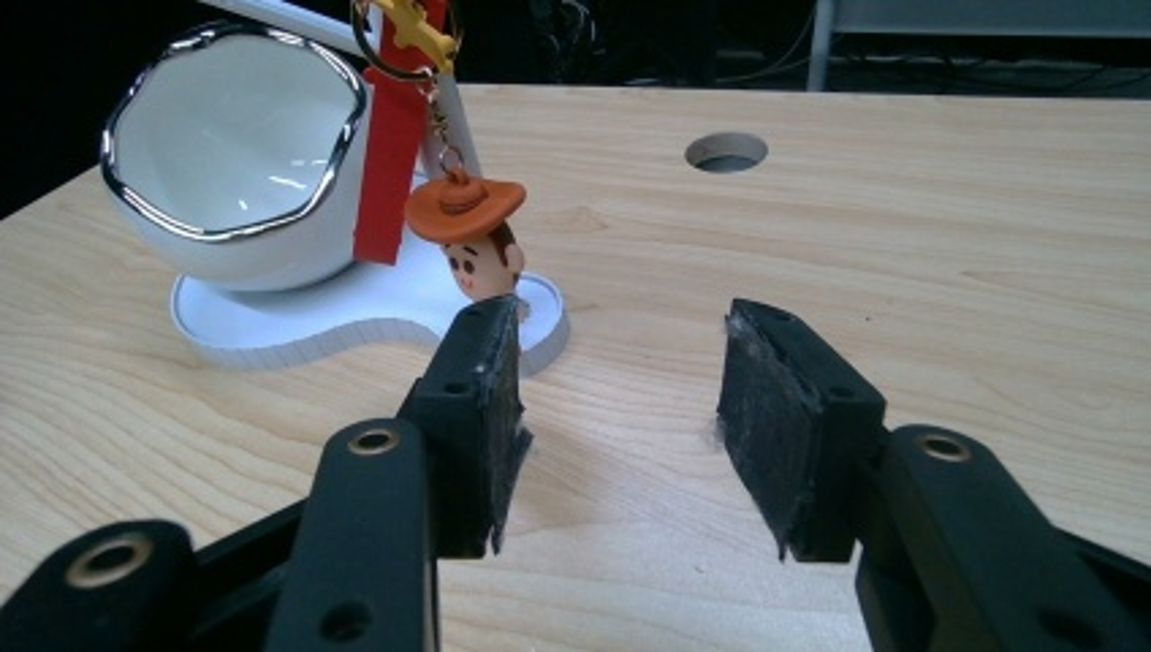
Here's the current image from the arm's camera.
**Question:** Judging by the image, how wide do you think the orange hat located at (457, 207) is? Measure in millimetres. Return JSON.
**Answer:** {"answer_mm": 35}

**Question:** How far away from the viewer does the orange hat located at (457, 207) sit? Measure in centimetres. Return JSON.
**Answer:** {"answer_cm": 18.8}

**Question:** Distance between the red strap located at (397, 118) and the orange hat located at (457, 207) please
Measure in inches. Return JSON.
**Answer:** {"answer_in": 1.3}

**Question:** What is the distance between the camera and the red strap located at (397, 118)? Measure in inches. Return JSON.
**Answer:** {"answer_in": 7.3}

